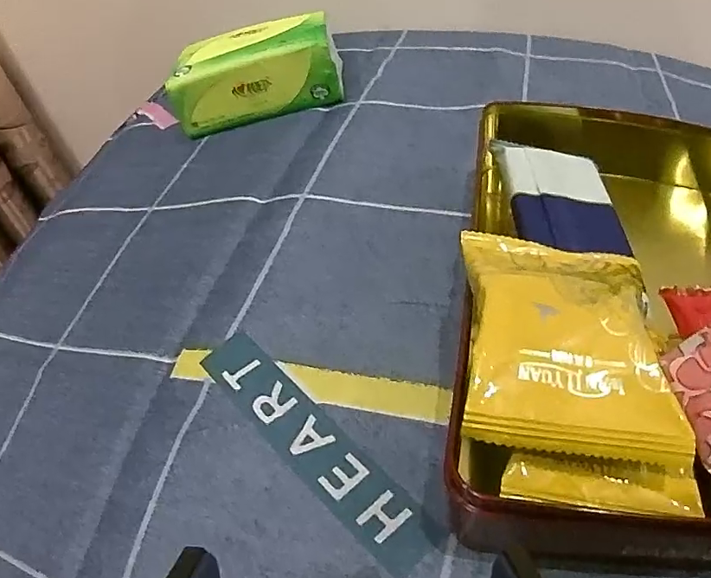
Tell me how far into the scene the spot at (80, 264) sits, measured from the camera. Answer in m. 0.346 meters.
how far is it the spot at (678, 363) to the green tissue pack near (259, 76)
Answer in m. 0.357 meters.
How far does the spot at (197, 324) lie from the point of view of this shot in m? 0.275 meters.
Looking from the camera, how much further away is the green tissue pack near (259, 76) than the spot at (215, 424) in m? 0.167 meters.
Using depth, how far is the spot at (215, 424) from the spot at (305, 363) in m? 0.050 meters.
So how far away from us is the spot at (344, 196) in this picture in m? 0.328 meters.
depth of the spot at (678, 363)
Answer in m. 0.159 meters.
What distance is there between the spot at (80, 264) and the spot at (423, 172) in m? 0.243 meters.
